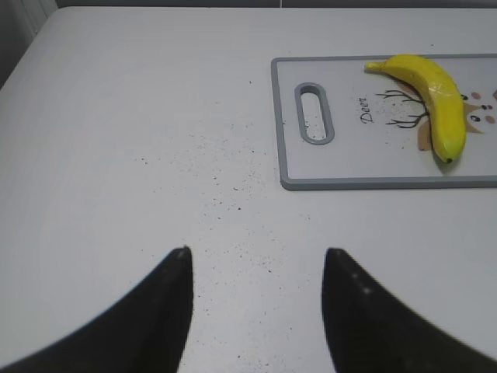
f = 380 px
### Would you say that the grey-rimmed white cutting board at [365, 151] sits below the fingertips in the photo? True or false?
False.

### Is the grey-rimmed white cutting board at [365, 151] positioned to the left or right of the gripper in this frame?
right

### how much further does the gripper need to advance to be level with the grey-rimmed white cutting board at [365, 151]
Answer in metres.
Roughly 0.313m ahead of the tips.

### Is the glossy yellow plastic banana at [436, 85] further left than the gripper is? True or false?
false

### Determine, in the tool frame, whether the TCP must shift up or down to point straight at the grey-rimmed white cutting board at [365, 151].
It's down in the gripper's frame.

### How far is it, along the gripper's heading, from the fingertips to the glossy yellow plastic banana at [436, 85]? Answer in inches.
Estimated 14.3in.

